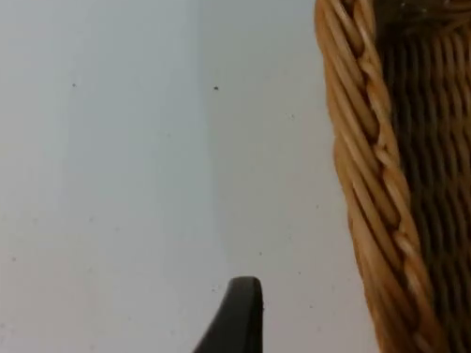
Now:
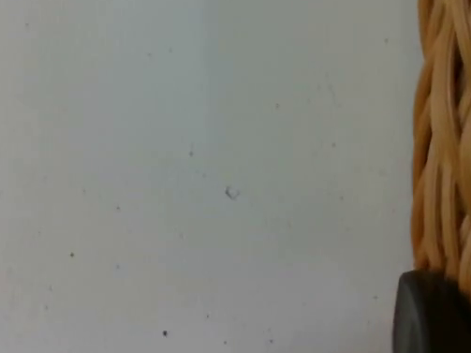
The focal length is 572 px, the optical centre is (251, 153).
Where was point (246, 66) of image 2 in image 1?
[239, 244]
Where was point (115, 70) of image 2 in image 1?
[166, 257]
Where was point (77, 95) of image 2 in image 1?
[147, 275]
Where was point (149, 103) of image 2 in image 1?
[187, 273]
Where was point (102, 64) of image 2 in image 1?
[159, 255]
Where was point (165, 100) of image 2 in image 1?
[196, 270]
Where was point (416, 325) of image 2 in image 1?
on the gripper
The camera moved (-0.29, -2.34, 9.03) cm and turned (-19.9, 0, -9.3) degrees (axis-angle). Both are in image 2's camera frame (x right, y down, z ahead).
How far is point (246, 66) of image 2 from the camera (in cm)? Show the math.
Match in image 1: (239, 244)
Lens distortion: small
With the camera's turn undone = (239, 244) rotated by (19.9, 0, 9.3) degrees = (241, 41)
Shift in y = 41 - 66 = -25 px
Pixels from centre = 41 - 153 = -112 px
Depth = (focal length × move down - pixels from centre × move ahead) / shift = (572 × (-2.34) - (-112) × 9.03) / (-25) = (-1338.48 - (-1011.36)) / (-25) = -327.12 / (-25) = 13.1 cm
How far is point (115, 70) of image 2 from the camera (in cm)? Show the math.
Match in image 1: (166, 257)
Lens distortion: small
With the camera's turn undone = (166, 257) rotated by (19.9, 0, 9.3) degrees = (166, 42)
Shift in x = 166 - 115 = 51 px
Pixels from centre = 166 - 251 = -85 px
Depth = (focal length × move right - pixels from centre × move ahead) / shift = (572 × (-0.29) - (-85) × 9.03) / 51 = (-165.88 - (-767.55)) / 51 = 601.67 / 51 = 11.8 cm
